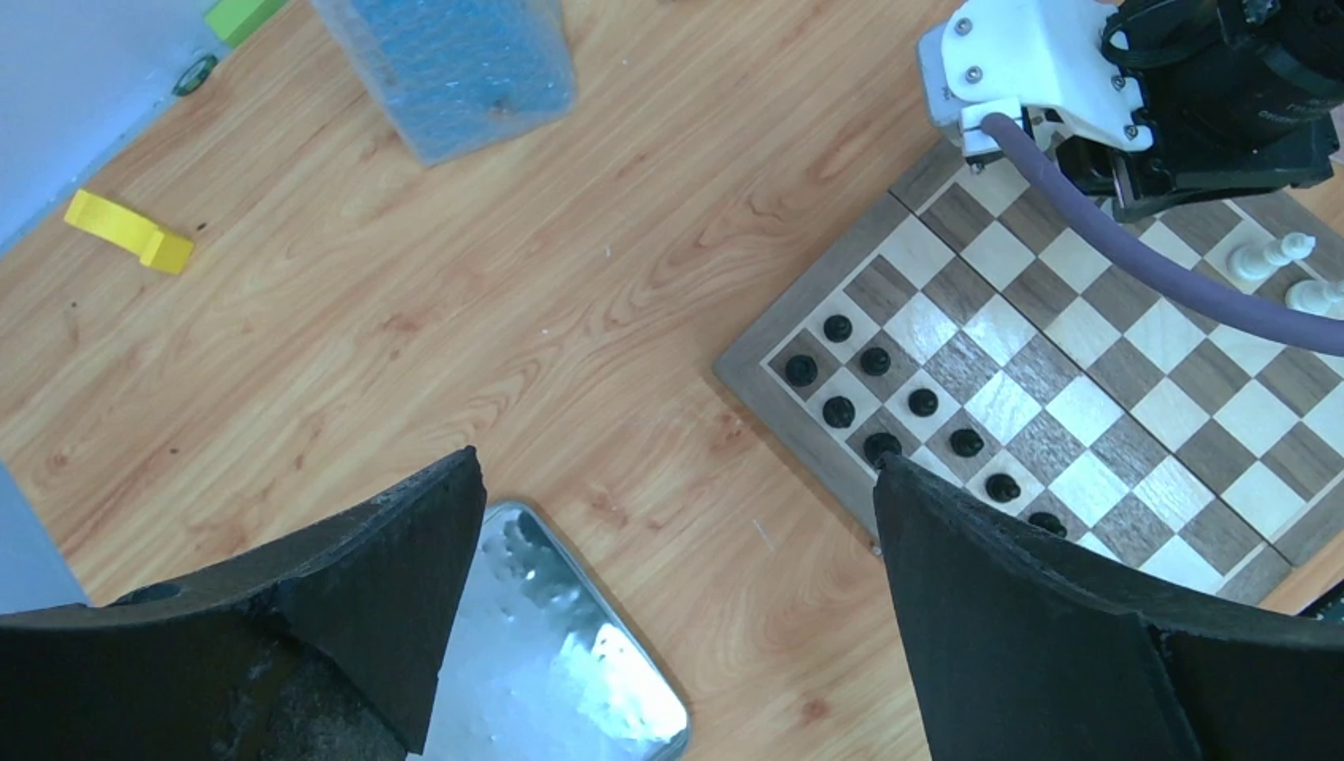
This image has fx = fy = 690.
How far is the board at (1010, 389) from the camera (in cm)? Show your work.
True span ≈ 29.5 cm
Opposite edges: (809, 270), (1302, 562)
Apparent span = sqrt((1302 - 809)^2 + (562 - 270)^2) = 573 px
Distance = focal length * true span / apparent span = 690 * 29.5 / 573 = 35.5 cm
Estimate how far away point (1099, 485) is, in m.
0.363
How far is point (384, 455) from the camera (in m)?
0.444
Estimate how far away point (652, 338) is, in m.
0.427
